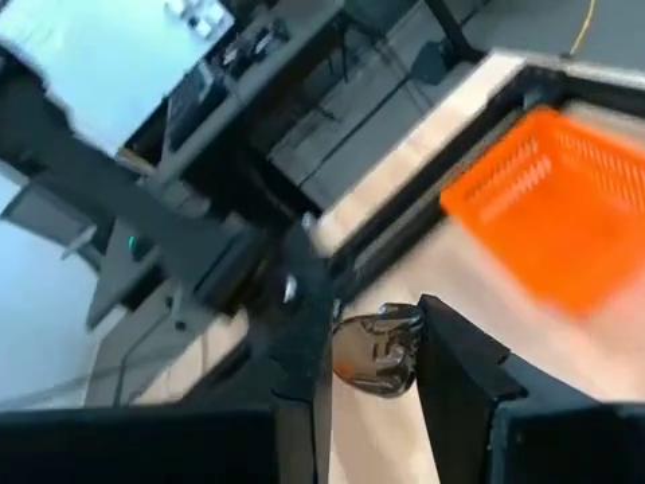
(1) Straight-line distance, the spot at column 100, row 34 to the spot at column 191, row 287? (in meters) Digits only.
Solution: 2.68
(2) Which is closer to where the photo was taken from, the spot at column 73, row 351 or the spot at column 100, row 34?
Solution: spot at column 100, row 34
(3) I'd like the distance from the camera to the spot at column 554, row 45. (in meters) Digits only.
Solution: 1.88
(4) What's the camera depth reading for the spot at column 191, row 287? (in meters) Digits only.
Solution: 0.39
(5) What's the depth of the spot at column 286, row 98 in this frame? (in meters) Digits only.
Solution: 0.77
